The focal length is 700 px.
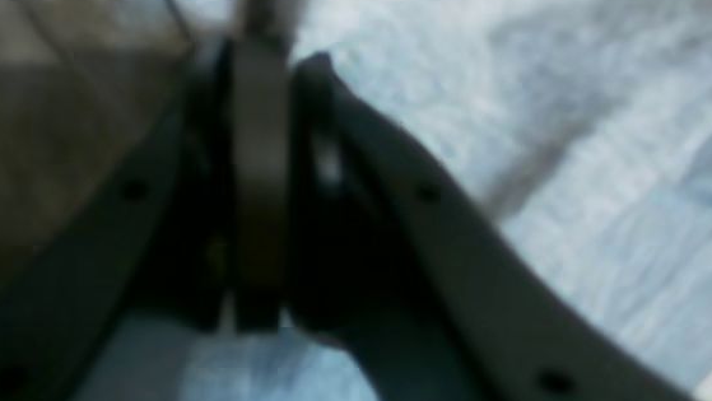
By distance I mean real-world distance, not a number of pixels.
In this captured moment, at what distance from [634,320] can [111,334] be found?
13.5cm

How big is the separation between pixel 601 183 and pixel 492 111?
27 millimetres

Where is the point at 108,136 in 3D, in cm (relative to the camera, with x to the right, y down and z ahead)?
(-4.7, -1.2, 12.9)

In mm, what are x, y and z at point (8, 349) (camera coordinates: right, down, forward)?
(-31, 13, 60)

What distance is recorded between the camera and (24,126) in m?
0.128

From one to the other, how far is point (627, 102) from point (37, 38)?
0.118 m

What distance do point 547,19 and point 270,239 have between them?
3.28 inches

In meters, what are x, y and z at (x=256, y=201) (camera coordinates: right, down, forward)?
(-0.013, 0.000, 0.092)

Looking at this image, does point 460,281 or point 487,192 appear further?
point 487,192

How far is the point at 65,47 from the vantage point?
0.123 metres

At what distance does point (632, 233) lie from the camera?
162 mm

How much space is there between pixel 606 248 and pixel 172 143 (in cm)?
10.6

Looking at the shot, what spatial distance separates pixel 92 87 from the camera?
126mm

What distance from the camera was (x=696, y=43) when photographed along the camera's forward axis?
0.152 meters

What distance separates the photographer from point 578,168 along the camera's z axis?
0.489 feet

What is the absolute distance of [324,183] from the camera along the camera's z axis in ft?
0.313

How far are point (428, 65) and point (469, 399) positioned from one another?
0.085 m

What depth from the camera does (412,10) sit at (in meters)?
0.134

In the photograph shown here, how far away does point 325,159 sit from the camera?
95 mm
